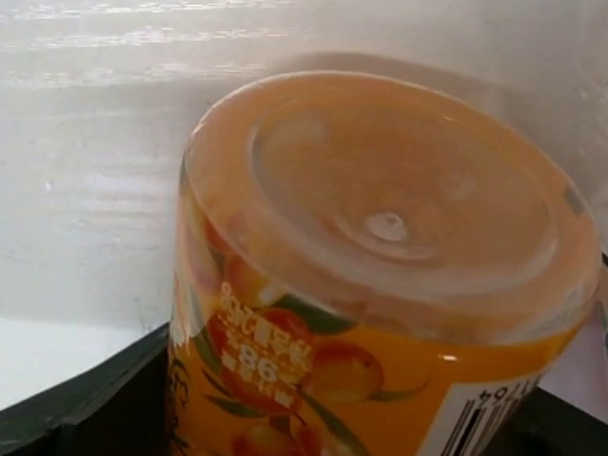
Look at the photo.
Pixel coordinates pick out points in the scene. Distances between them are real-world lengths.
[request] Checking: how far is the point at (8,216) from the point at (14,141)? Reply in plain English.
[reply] Straight-line distance, the point at (8,216) to the point at (14,141): 1.9 centimeters.
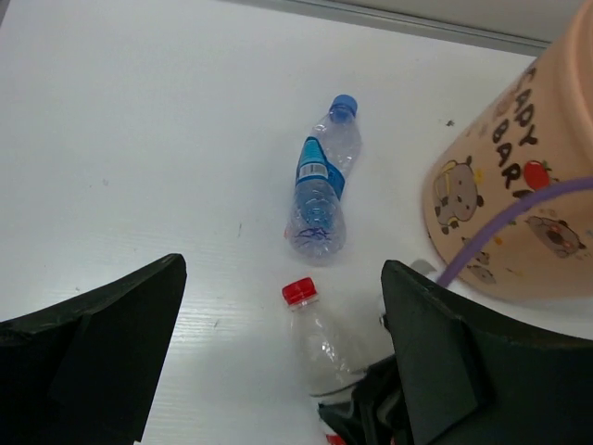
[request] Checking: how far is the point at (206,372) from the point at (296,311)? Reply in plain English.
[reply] Straight-line distance, the point at (206,372) to the point at (296,311): 10.6 centimeters.
